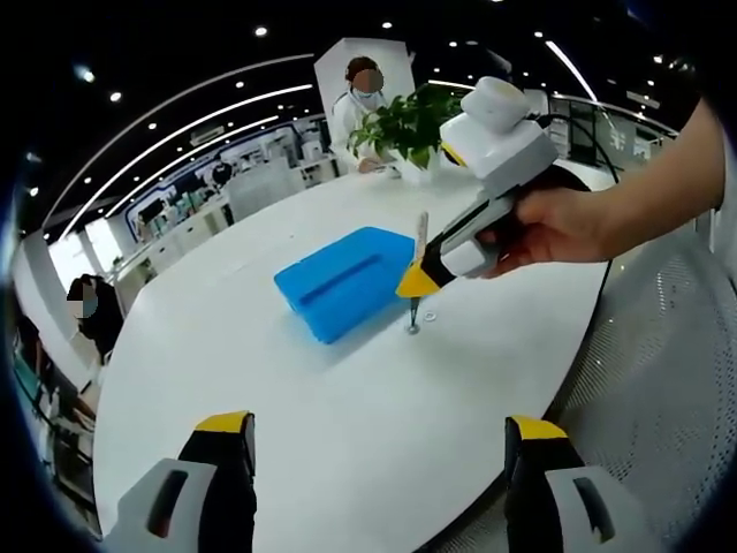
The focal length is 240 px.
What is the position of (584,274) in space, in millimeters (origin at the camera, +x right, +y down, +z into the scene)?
(301, -34, 269)

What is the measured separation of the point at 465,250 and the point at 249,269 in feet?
1.55

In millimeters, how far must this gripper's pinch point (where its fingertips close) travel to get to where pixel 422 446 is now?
81

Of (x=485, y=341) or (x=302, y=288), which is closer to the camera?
(x=485, y=341)

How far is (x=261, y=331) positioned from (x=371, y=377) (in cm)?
18.2

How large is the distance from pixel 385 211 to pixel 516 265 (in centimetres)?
42.0

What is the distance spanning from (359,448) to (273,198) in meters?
1.70

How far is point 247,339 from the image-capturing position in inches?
11.94

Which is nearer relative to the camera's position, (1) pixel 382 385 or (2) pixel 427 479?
(2) pixel 427 479

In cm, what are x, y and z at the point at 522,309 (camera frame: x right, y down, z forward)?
(16.3, 1.4, 25.0)

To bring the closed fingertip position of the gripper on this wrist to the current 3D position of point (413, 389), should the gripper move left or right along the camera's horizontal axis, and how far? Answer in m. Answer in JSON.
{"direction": "right", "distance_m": 0.025}

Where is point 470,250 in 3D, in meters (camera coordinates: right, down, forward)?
(0.062, -0.033, 0.162)

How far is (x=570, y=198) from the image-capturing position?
120 mm

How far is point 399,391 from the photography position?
20.9 cm

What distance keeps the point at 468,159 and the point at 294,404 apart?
25.6 cm

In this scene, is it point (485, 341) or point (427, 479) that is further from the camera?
point (485, 341)

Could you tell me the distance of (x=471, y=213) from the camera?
0.20m

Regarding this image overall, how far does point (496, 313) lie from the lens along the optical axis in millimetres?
255

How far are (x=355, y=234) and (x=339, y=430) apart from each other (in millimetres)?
275

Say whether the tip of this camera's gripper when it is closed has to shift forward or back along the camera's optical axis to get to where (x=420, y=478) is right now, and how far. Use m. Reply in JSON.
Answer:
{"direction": "forward", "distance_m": 0.028}

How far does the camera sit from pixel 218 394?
23.3 cm

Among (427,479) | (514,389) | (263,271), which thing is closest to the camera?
(427,479)

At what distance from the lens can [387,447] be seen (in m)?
0.17

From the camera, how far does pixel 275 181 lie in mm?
1454

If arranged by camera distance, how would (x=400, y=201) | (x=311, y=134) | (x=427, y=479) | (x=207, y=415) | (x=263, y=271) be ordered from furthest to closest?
(x=311, y=134), (x=400, y=201), (x=263, y=271), (x=207, y=415), (x=427, y=479)

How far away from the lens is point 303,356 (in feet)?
0.86

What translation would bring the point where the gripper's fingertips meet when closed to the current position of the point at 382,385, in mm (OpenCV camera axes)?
(-3, 24, 101)
